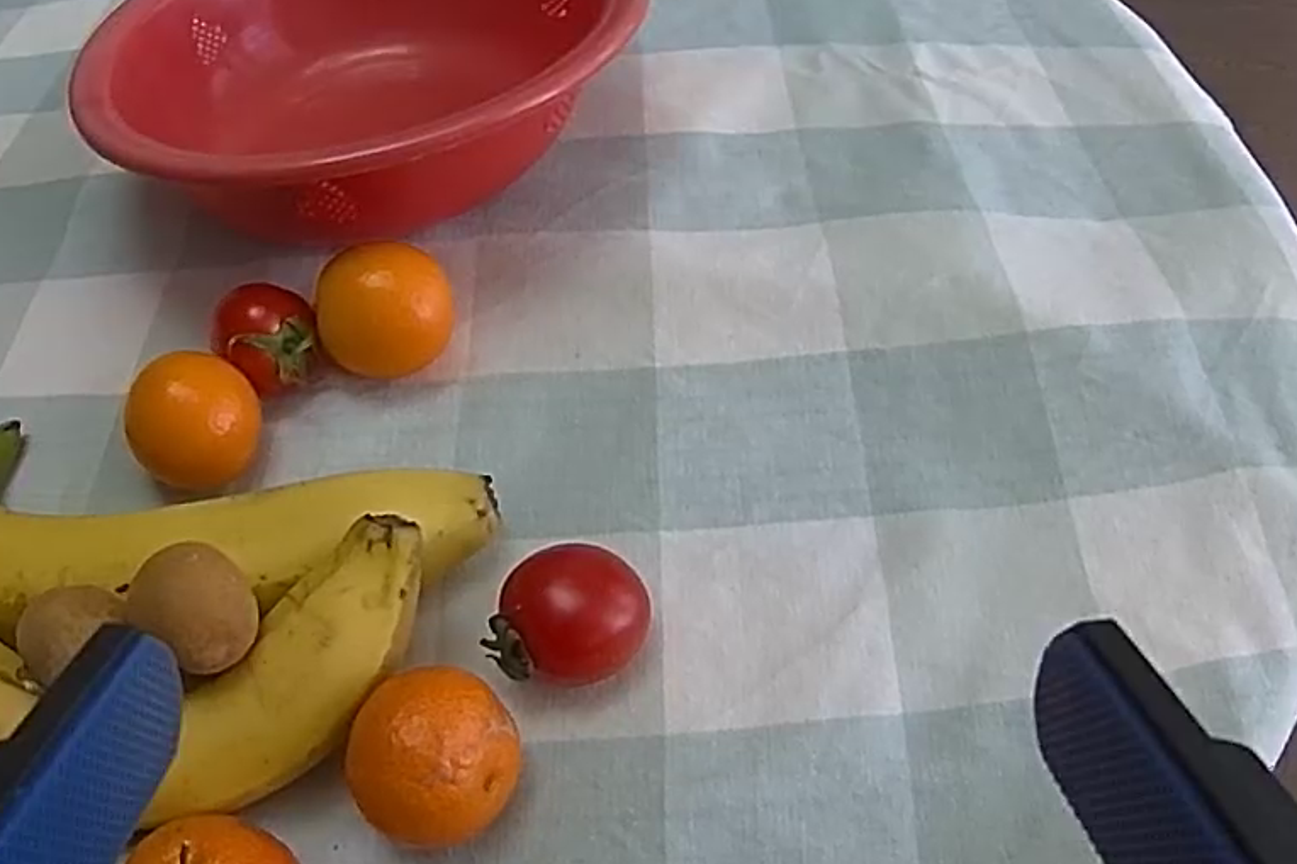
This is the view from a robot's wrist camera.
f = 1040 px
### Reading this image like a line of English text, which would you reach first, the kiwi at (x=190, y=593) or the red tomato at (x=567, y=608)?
the kiwi

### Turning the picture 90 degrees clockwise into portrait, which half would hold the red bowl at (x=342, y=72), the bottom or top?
top

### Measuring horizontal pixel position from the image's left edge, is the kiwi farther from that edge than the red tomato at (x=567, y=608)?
no

